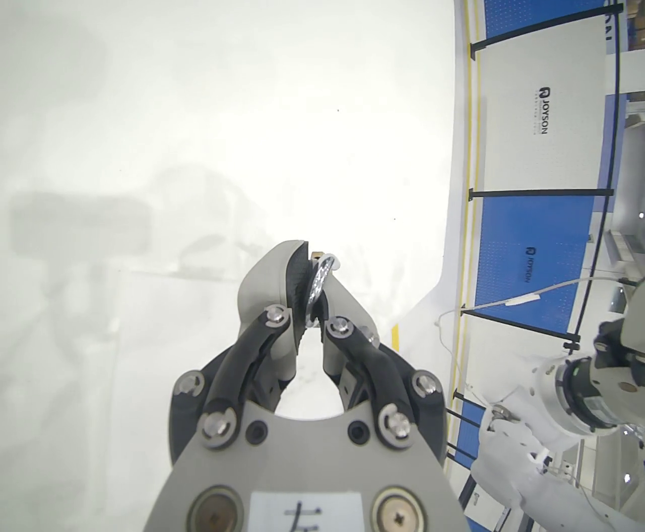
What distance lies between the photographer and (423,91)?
1.215 ft

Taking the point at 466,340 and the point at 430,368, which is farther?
the point at 466,340

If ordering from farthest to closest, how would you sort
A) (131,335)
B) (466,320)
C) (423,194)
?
(466,320) → (423,194) → (131,335)

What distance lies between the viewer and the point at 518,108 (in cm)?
225.4

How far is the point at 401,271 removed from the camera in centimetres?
43.9

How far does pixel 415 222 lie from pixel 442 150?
0.163m

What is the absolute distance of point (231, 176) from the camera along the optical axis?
192 mm

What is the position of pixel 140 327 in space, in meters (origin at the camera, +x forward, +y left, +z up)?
(0.167, 0.124, -0.043)

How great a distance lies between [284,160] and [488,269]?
368.1 centimetres

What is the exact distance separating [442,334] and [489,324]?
2.739ft

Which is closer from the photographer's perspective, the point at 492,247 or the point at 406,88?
the point at 406,88

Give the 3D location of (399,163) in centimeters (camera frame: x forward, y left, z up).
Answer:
(36.3, -13.0, 15.7)

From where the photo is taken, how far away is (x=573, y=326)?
8.321 feet

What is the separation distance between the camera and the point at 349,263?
32.4cm

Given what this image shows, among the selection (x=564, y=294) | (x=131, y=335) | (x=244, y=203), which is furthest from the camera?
(x=564, y=294)

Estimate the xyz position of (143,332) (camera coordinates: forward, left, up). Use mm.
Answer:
(169, 123, -48)

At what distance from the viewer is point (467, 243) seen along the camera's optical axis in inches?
121.59

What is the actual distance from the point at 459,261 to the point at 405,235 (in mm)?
3108

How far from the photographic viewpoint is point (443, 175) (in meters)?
0.487

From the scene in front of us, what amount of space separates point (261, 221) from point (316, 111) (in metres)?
0.126

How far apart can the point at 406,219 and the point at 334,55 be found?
26.1cm

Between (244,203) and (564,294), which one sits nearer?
(244,203)

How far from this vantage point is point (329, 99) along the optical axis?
24.5 centimetres
